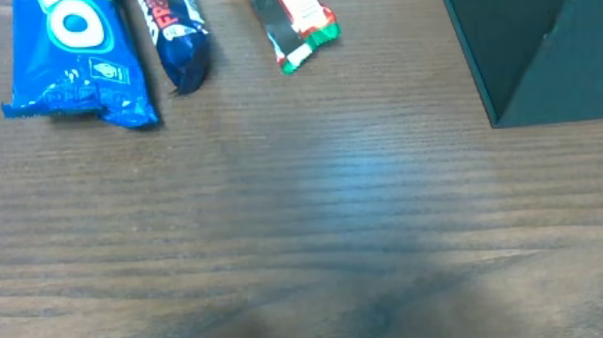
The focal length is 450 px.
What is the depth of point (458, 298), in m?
0.187
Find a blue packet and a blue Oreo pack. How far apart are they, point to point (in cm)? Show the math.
Blue packet: pixel (175, 22), depth ≈ 21.2 cm
Blue Oreo pack: pixel (76, 64), depth ≈ 19.5 cm
Offset in the image plane ≈ 4.5 cm
Depth offset = 21.2 − 19.5 = 1.7 cm
Distance = √(offset in the image plane² + depth offset²) = √(4.5² + 1.7²) = 4.8 cm
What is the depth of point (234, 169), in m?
0.210
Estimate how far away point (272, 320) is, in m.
0.179
